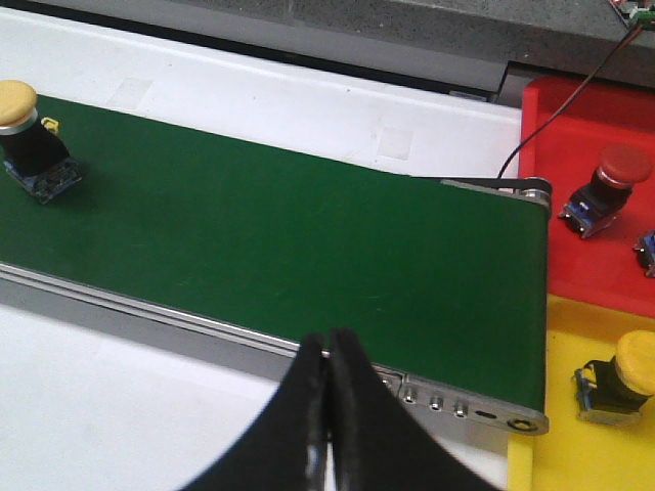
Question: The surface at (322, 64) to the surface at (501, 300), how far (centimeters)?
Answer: Around 35 centimeters.

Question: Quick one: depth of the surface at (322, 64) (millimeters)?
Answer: The surface at (322, 64) sits about 549 millimeters away.

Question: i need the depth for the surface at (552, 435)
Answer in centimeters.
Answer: Close to 33 centimeters.

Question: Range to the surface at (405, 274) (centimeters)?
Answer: Its depth is about 32 centimeters.

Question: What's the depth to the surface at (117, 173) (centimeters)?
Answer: Looks like 36 centimeters.

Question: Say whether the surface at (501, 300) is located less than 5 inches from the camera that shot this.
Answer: No

